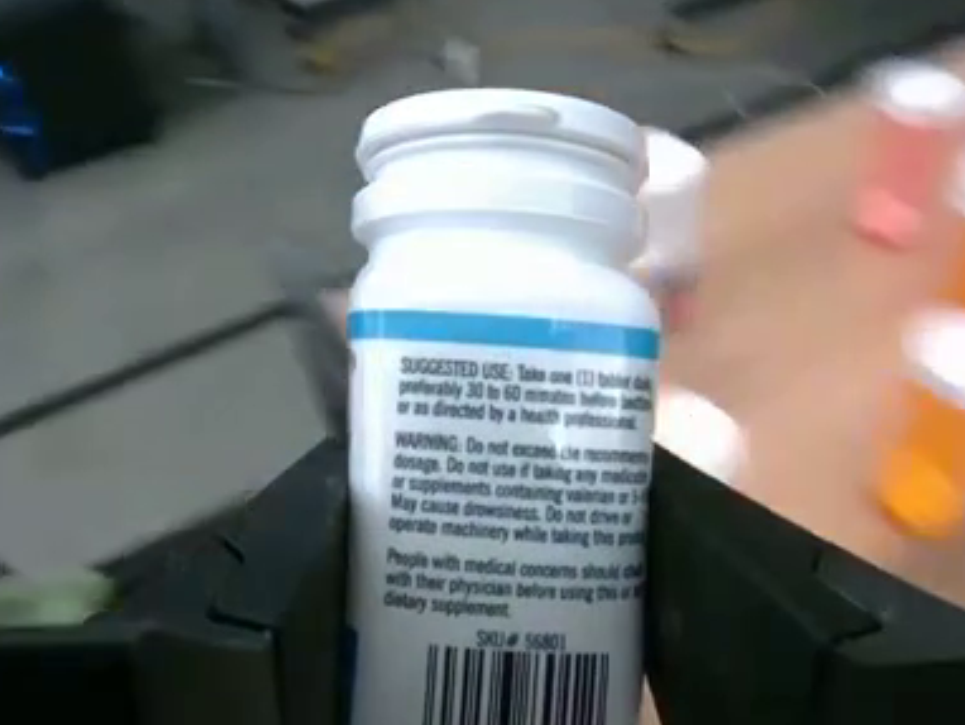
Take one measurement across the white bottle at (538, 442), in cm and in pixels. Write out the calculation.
True span ≈ 3.3 cm
Opposite edges: (352, 439), (650, 445)
Span in the image = sqrt((650 - 352)^2 + (445 - 439)^2) = 298 px
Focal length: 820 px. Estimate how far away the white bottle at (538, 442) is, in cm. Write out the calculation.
Distance from the camera = focal length * true span / span in the image = 820 * 3.3 / 298 = 9.1 cm
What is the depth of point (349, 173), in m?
2.199
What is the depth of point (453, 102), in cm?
9.4
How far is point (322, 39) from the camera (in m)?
2.936
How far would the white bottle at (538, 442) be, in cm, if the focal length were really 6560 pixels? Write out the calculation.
Distance from the camera = focal length * true span / span in the image = 6560 * 3.3 / 298 = 72.6 cm
